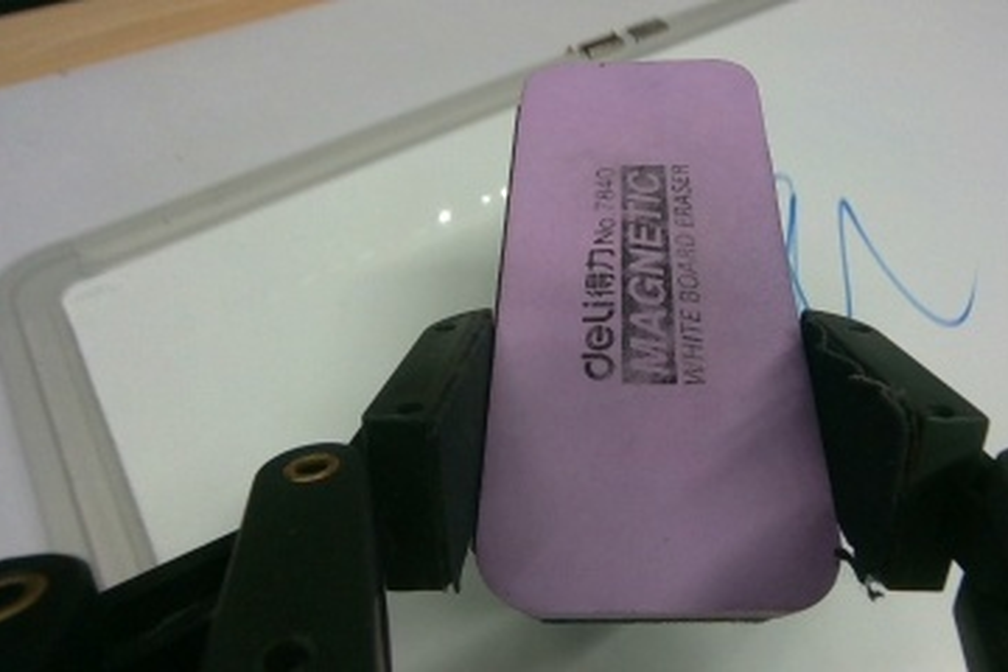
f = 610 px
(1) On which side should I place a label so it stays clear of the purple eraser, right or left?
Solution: left
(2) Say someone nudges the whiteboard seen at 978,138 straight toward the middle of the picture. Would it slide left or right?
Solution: left
